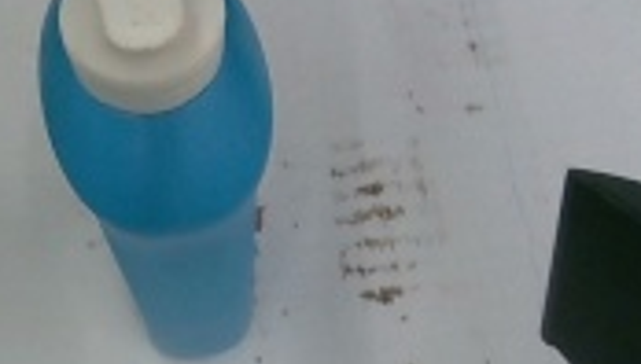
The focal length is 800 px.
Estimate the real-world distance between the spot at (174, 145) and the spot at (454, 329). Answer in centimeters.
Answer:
19.4 cm.
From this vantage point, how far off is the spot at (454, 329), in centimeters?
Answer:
32.6 cm.
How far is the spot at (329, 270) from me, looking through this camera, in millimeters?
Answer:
328 mm.
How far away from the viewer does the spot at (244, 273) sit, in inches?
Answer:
9.6 in.
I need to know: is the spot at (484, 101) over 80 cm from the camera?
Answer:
Nope.
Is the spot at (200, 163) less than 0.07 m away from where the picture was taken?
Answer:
Nope.
